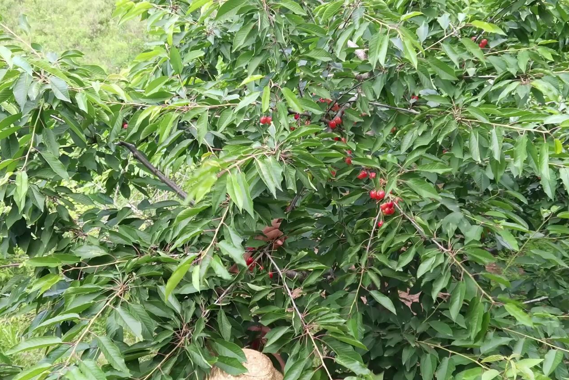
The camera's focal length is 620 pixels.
How far does the green leaf seen at (35,344) lie from the point of view of this shot, in m? -> Depth: 1.33 metres.
Actual length of the green leaf seen at (35,344), please. I need it in m. -> About 0.12 metres.
